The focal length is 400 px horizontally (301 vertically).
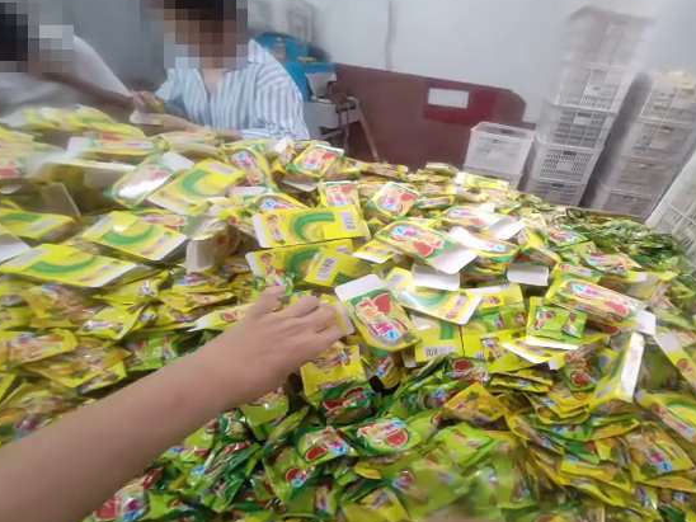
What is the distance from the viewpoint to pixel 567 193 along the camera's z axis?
2.572 metres

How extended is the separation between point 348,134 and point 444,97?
974 millimetres

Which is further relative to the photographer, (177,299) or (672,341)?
(177,299)

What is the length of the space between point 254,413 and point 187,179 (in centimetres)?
45.4

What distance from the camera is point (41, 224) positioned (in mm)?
664

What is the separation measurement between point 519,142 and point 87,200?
262.6 centimetres

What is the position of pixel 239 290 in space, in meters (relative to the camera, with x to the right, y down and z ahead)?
(-0.128, 0.052, 0.594)

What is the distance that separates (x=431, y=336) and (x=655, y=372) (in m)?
0.265

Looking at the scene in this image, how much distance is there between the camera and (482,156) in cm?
268.4

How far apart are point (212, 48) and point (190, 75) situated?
33.2cm

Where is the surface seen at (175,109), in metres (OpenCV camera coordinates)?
(-0.526, -0.674, 1.594)

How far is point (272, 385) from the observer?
0.361m

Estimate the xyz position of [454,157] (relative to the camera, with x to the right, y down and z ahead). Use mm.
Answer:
(1024, -1330, 3744)

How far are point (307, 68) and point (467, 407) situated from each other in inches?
135.52

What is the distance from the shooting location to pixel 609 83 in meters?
2.058

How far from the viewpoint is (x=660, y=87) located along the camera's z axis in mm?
1969

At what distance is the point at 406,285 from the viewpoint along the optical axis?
0.497 metres

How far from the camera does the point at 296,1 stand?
2.813 m

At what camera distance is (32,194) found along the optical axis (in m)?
0.773
